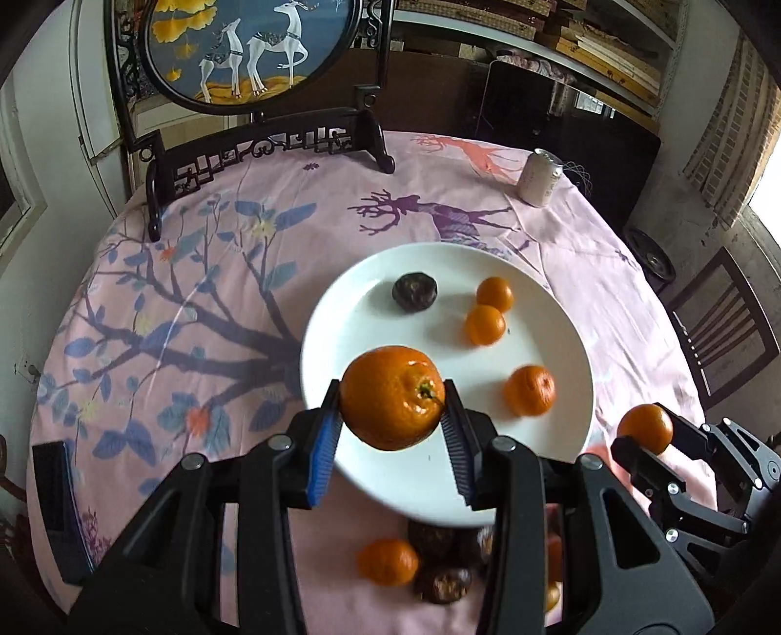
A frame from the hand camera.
<question>Tell me which of the round white ceramic plate and the tangerine at (391, 389) sits nearer to the lens.
(A) the round white ceramic plate (B) the tangerine</question>
<answer>B</answer>
<question>How wide do my fingers need to spread to hold the tangerine at (391, 389)?
(A) 2.8in (B) 1.5in</question>
<answer>B</answer>
